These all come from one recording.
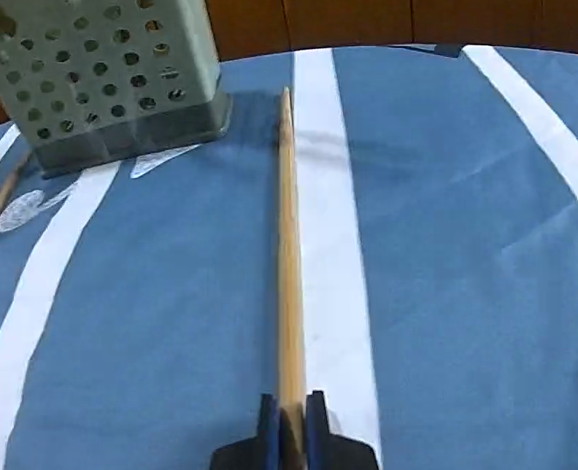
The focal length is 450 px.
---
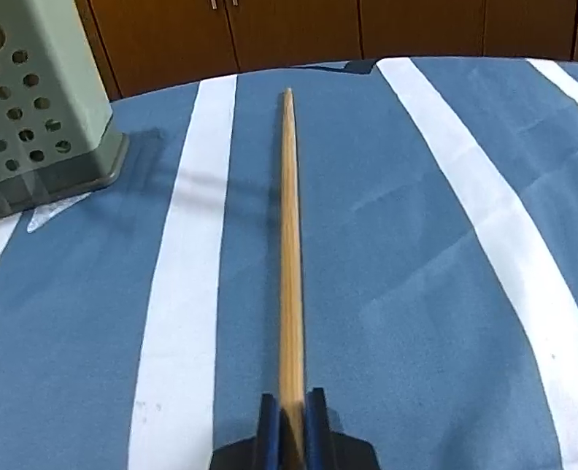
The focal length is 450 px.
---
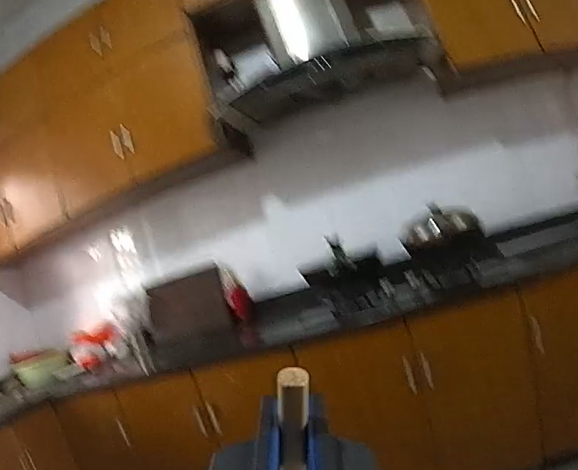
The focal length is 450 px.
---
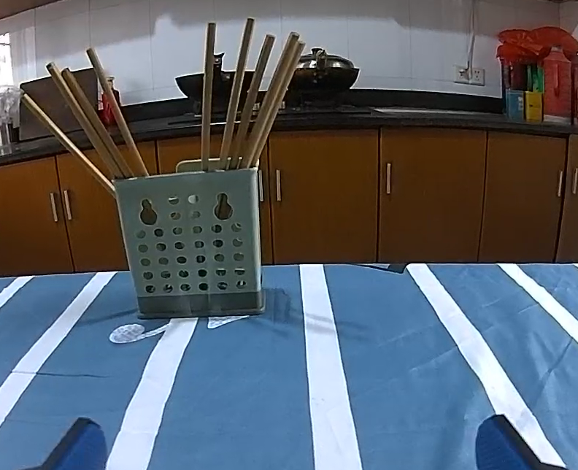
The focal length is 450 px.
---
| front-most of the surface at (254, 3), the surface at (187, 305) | surface at (187, 305) |
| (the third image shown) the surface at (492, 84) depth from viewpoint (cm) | 175.2 |
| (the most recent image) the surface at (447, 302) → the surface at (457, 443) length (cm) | 21.3 |
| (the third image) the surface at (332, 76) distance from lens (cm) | 163.1 |
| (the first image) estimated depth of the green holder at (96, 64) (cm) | 21.6 |
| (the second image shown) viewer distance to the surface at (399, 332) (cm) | 14.2 |
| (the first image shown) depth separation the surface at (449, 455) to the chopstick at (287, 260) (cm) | 5.5 |
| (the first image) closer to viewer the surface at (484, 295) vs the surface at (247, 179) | surface at (484, 295) |
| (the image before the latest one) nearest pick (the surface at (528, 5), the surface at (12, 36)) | surface at (528, 5) |
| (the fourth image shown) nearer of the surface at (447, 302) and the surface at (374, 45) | surface at (447, 302) |
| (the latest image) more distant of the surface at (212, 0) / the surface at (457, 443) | surface at (212, 0) |
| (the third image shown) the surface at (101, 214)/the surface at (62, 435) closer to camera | surface at (62, 435) |
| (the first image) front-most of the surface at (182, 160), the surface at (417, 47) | surface at (182, 160) |
